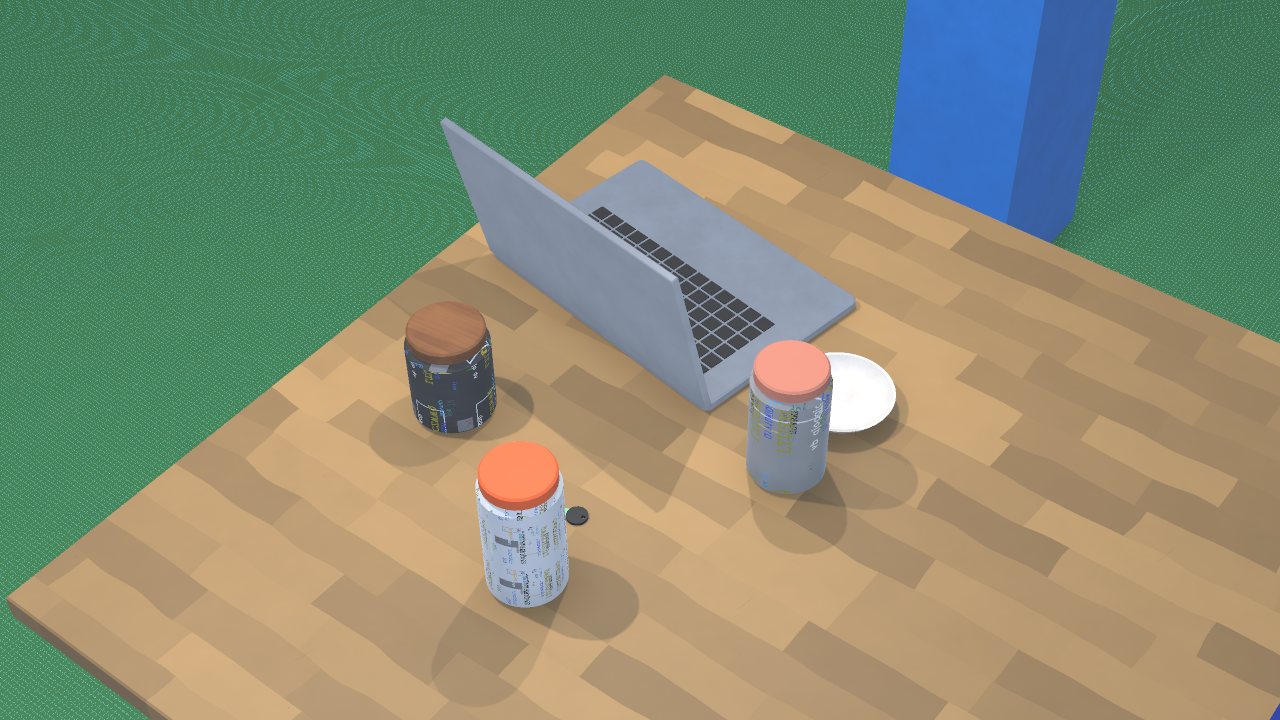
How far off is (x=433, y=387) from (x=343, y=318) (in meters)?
1.455

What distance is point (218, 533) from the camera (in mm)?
1671

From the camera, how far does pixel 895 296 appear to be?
189.0 centimetres

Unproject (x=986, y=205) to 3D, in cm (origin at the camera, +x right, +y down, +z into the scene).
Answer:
(57.7, -25.7, 298.4)

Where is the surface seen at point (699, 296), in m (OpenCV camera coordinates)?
(0.062, -0.066, 1.875)

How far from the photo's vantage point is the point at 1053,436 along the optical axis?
5.725 ft

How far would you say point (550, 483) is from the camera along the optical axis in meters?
1.513

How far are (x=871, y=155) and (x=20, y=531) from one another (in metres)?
1.681

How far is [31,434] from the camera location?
2936mm

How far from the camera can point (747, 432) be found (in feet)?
5.524

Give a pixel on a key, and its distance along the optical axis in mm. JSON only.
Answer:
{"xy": [576, 515], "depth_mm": 1677}

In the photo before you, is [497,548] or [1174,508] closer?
[497,548]

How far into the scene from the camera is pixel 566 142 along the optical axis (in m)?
3.470

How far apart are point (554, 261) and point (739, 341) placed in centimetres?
20.5

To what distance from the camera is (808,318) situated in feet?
6.072

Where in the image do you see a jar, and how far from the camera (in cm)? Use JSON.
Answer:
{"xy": [522, 523], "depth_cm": 151.7}

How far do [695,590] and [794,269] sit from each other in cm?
43.4

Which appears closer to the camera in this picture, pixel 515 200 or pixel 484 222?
pixel 515 200

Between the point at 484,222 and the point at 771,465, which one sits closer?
the point at 771,465
